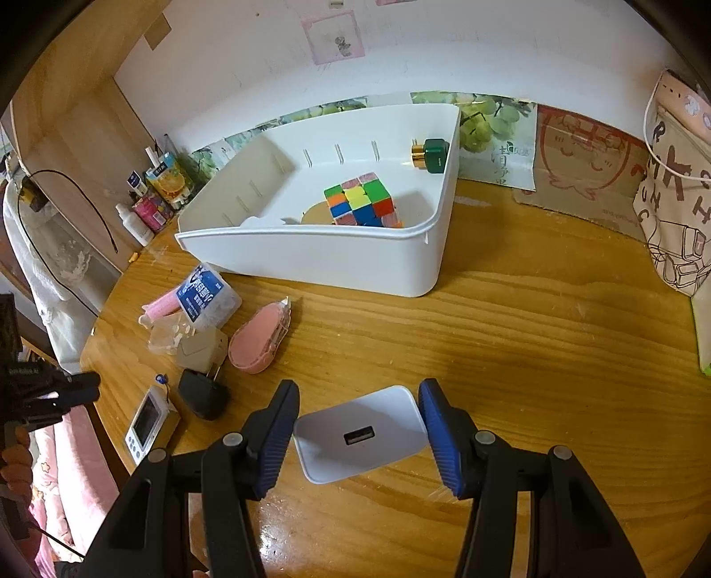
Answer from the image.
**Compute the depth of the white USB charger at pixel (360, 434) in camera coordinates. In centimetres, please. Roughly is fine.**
10 cm

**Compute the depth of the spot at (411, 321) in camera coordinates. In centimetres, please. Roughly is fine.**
22 cm

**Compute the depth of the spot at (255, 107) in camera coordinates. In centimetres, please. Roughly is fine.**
34 cm

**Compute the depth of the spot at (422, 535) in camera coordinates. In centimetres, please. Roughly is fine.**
14 cm

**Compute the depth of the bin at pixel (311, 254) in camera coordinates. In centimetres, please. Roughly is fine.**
21 cm

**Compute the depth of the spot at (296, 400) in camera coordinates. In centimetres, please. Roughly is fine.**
11 cm

